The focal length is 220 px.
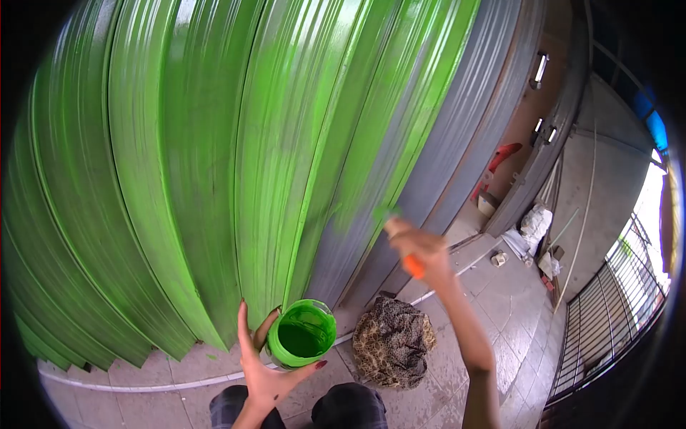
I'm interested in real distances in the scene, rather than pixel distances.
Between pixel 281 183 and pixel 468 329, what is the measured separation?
0.374 m

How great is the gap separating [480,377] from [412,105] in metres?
0.463

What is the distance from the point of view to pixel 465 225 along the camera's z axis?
1475 mm

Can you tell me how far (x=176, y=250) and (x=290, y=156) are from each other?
0.618ft

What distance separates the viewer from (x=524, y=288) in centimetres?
116.1

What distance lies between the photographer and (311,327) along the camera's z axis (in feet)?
1.095

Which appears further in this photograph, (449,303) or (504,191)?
(504,191)

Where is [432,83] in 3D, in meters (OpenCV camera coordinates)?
(0.138, -0.209, 0.261)

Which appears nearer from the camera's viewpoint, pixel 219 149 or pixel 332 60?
pixel 332 60

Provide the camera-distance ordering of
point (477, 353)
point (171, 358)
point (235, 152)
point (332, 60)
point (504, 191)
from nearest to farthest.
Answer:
point (332, 60) < point (235, 152) < point (477, 353) < point (171, 358) < point (504, 191)

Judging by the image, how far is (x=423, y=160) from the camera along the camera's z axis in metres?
0.435

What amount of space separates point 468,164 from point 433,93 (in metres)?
0.327

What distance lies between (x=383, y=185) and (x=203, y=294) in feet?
1.206

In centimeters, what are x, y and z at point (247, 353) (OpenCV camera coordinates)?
(-11.4, 16.0, 21.5)

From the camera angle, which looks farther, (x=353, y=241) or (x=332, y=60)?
(x=353, y=241)

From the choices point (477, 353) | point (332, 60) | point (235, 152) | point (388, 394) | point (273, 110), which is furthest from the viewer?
point (388, 394)

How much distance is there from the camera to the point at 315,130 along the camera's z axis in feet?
0.757

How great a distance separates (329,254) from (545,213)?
2.111 m

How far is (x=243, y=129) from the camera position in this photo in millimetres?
233

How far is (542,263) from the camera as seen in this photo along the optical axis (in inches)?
52.76

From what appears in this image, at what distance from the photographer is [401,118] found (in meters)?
0.304

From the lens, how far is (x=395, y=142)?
1.080ft

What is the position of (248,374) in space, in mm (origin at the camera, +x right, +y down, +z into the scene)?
(-115, 189, 209)
